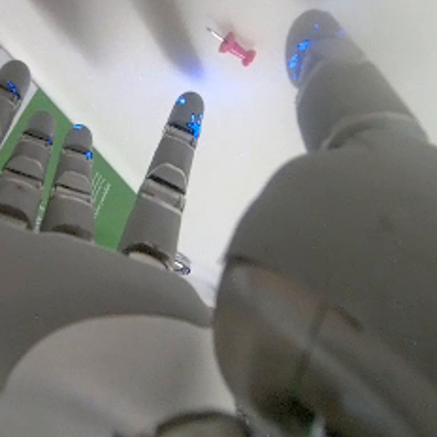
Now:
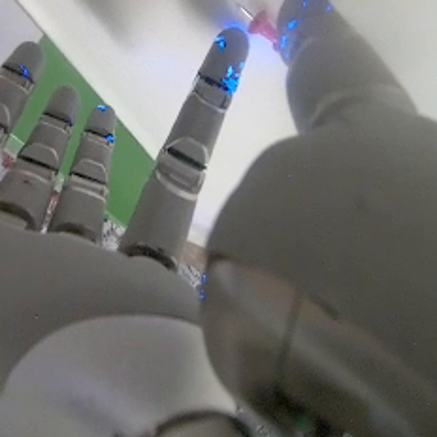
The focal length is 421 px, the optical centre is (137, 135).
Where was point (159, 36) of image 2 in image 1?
[143, 73]
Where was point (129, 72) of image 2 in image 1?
[118, 114]
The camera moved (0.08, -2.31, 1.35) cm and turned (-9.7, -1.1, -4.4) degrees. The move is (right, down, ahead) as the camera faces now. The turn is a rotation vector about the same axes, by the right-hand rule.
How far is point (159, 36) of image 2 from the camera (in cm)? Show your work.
Match in image 1: (143, 73)
Lens distortion: small, but non-square pixels can throw off triangulation
Estimated depth ≈ 19.5 cm
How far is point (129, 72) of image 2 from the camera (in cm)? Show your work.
Match in image 1: (118, 114)
Lens distortion: small, but non-square pixels can throw off triangulation
Estimated depth ≈ 24.3 cm
